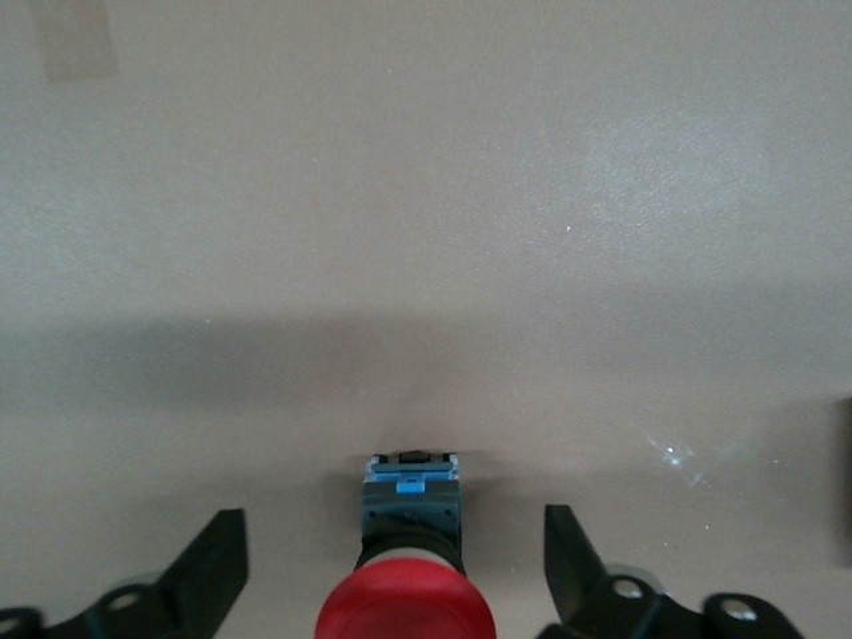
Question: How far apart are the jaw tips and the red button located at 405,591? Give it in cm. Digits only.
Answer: 6

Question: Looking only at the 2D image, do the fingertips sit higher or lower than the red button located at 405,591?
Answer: higher

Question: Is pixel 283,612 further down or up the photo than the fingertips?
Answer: down

